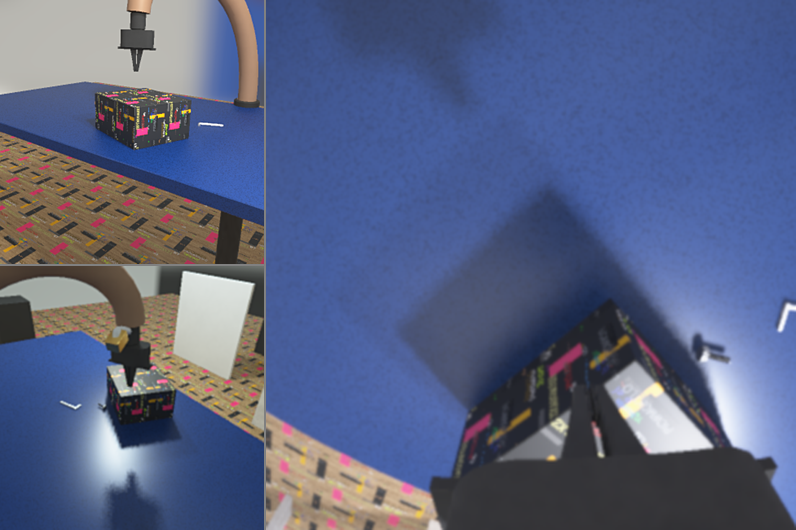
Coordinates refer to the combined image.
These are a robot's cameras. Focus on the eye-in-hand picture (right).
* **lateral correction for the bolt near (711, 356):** Right: 122mm
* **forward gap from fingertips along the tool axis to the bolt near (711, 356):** 128mm
